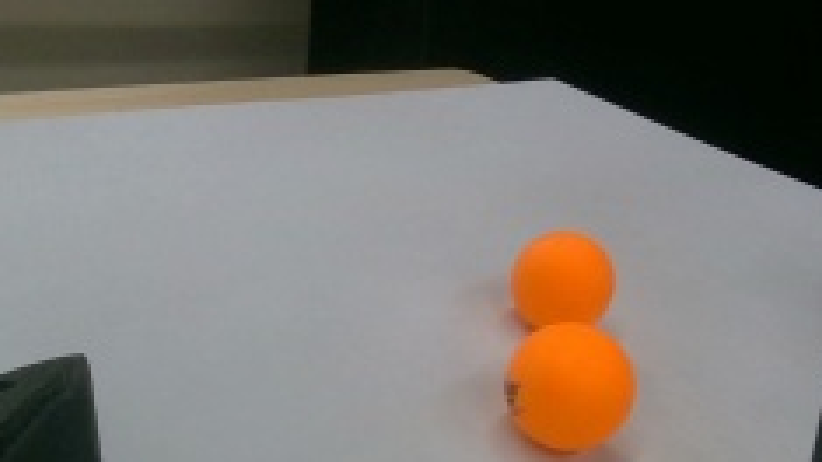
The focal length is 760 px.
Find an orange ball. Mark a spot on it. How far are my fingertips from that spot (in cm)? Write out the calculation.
Where the fingertips would meet: at (442, 386), depth ~ 11.4 cm
Orange ball: at (571, 372), depth ~ 22.2 cm
Ahead = object depth - fingertip depth = 22.2 - 11.4 = 10.8 cm
Right of the fingertips ~ 4.7 cm
Down from the fingertips ~ 0.3 cm
Distance = sqrt(ahead**2 + right**2 + down**2) = sqrt(10.8**2 + 4.7**2 + 0.3**2) = 11.8 cm
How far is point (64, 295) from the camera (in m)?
0.268
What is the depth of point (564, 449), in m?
0.232
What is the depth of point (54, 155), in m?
0.354
